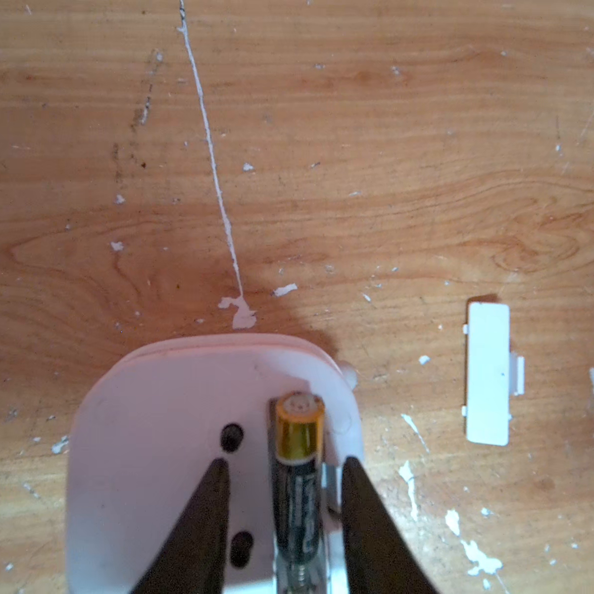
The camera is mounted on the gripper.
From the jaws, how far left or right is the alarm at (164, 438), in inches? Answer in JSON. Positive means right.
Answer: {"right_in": -1.3}
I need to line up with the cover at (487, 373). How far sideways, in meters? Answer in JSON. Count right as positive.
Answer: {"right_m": 0.089}
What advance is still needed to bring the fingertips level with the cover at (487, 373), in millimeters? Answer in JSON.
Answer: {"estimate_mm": 52}
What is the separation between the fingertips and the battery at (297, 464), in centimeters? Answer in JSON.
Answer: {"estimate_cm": 1.1}
